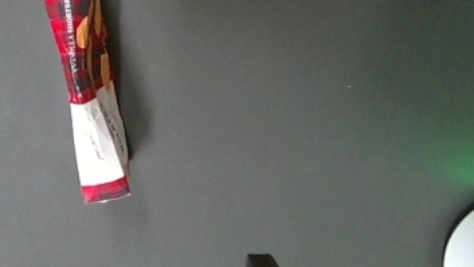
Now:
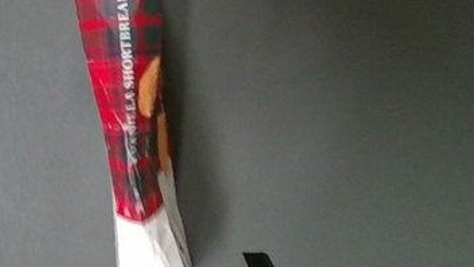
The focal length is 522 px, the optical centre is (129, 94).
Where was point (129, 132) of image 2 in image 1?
[72, 55]
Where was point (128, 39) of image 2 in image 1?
[69, 7]
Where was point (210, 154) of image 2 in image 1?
[139, 80]
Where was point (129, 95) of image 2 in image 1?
[71, 36]
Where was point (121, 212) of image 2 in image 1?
[72, 101]
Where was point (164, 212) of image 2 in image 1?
[96, 101]
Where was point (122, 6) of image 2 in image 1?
out of view
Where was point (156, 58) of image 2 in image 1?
[86, 17]
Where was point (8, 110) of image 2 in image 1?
[12, 57]
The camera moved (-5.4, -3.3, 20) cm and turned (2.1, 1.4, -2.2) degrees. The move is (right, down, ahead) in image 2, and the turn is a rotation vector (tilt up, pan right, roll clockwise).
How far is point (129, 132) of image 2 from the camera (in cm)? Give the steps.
Same point in image 1: (72, 55)
Lens distortion: small
Corrected for the turn = (72, 55) rotated by (-2.1, -1.4, 2.2) degrees = (60, 72)
Disparity in x = 60 - 129 = -69 px
Pixels from centre = 60 - 129 = -69 px
Depth = (focal length · move right - pixels from centre · move ahead) / disparity = (522 · (-5.4) - (-69) · 20) / (-69) = (-2818.8 - (-1380)) / (-69) = -1438.8 / (-69) = 20.9 cm
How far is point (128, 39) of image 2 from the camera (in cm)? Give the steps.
Same point in image 1: (69, 7)
Lens distortion: small
Corrected for the turn = (69, 7) rotated by (-2.1, -1.4, 2.2) degrees = (59, 24)
Disparity in x = 59 - 128 = -69 px
Pixels from centre = 59 - 129 = -70 px
Depth = (focal length · move right - pixels from centre · move ahead) / disparity = (522 · (-5.4) - (-70) · 20) / (-69) = (-2818.8 - (-1400)) / (-69) = -1418.8 / (-69) = 20.6 cm
